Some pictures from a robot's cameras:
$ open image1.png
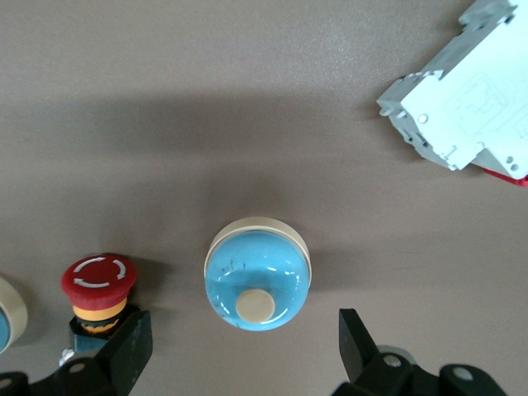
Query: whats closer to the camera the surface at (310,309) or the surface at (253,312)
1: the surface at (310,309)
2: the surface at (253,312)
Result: 2: the surface at (253,312)
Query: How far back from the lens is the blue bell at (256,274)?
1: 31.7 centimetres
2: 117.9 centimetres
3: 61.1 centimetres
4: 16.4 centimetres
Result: 4: 16.4 centimetres
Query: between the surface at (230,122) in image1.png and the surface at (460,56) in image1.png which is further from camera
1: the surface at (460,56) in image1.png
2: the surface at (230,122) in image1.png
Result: 2: the surface at (230,122) in image1.png
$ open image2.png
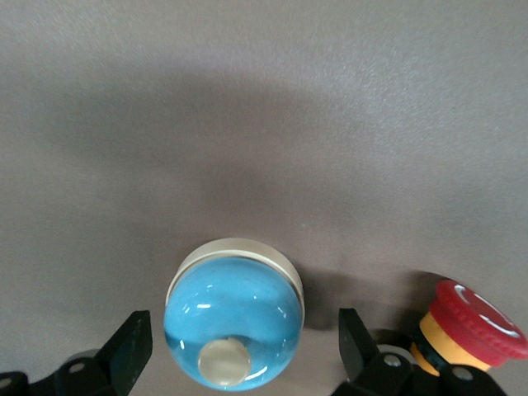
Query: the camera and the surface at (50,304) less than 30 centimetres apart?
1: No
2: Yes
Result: 2: Yes
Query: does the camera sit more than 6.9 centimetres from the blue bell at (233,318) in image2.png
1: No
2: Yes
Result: 2: Yes
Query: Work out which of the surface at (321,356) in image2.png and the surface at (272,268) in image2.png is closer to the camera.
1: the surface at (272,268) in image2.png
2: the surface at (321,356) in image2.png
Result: 1: the surface at (272,268) in image2.png
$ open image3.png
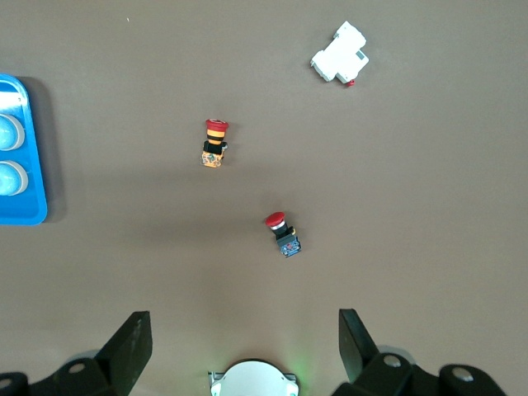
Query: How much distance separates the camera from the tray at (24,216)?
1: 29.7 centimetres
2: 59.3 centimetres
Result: 2: 59.3 centimetres
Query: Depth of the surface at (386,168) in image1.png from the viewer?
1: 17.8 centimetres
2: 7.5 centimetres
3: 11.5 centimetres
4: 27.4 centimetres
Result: 1: 17.8 centimetres
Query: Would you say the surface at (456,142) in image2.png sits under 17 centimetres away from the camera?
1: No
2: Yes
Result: 2: Yes
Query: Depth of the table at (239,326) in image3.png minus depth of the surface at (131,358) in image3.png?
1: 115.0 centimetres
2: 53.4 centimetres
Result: 2: 53.4 centimetres
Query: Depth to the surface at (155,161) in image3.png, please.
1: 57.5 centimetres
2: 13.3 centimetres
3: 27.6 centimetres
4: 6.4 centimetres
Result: 1: 57.5 centimetres
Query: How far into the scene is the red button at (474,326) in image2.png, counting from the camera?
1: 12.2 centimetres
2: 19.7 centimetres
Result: 1: 12.2 centimetres
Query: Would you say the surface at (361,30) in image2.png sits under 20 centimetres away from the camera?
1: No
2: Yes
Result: 2: Yes
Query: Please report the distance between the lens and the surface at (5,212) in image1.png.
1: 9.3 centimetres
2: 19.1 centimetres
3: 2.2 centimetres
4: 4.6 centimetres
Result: 2: 19.1 centimetres
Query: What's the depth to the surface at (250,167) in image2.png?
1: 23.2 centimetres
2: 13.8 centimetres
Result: 2: 13.8 centimetres
